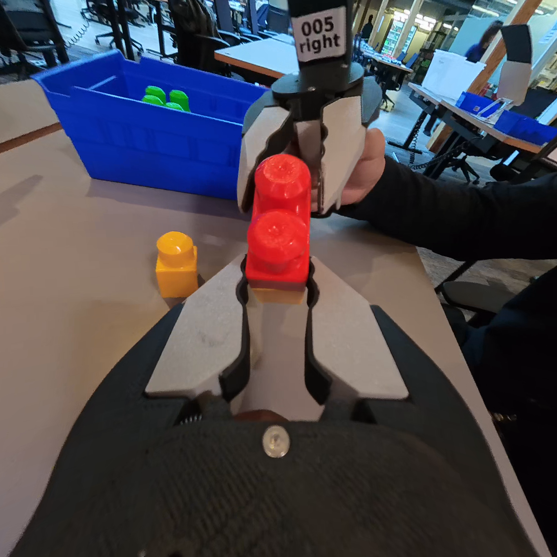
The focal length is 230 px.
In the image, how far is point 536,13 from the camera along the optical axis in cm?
358.1

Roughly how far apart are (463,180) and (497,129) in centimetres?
179.9

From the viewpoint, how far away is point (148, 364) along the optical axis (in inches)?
2.76

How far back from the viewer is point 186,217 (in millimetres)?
294

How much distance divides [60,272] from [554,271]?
0.592m

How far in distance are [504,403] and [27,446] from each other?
502 mm

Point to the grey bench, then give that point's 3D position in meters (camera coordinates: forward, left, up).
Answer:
(75,271), at (0.212, 0.184, 0.006)

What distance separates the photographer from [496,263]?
1.942 m

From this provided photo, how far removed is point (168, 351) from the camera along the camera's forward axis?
7.4 centimetres

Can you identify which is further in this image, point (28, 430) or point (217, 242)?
point (217, 242)

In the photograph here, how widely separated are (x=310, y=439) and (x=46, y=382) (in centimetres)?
19.4

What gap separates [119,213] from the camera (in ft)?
0.896

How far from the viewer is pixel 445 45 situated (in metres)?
4.909

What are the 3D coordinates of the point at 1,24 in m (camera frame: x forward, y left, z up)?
(1.673, 1.984, 1.818)

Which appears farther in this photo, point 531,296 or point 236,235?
point 531,296

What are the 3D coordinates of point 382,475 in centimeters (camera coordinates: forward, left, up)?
(4.5, -2.0, -3.8)

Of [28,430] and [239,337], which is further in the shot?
[28,430]

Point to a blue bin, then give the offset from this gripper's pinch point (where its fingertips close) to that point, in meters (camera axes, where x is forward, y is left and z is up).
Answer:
[144, 141], offset (0.116, 0.153, 0.143)

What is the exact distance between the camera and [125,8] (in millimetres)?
3065
